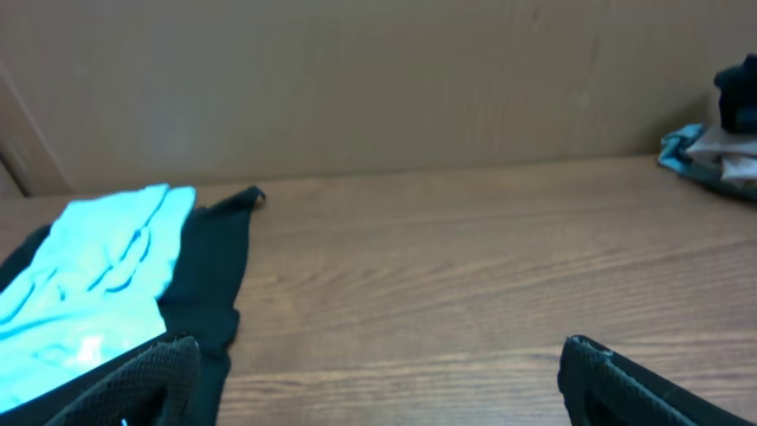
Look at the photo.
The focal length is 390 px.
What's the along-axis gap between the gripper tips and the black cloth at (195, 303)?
About 0.210 m
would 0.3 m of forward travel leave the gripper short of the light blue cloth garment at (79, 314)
No
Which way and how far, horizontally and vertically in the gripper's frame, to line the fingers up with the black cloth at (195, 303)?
0.170 m left, 0.158 m down
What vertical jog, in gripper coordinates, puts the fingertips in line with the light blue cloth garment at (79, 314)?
0.141 m down
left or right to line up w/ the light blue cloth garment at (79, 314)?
Left
